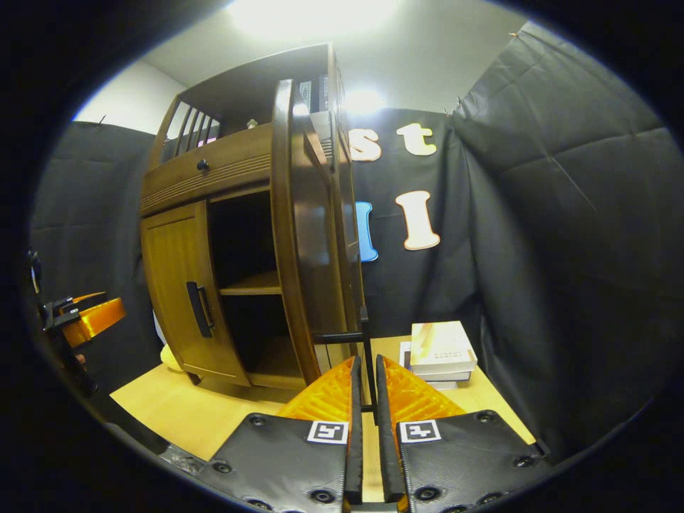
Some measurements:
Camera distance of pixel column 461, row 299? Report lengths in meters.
1.048 m.
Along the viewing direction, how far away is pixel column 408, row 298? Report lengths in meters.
1.115 m.
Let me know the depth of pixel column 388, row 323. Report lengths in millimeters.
1134 mm.
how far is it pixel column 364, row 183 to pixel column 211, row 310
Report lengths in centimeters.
96.5 cm.
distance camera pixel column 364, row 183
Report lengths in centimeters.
111.7 cm.
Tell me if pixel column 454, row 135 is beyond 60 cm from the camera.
Yep.
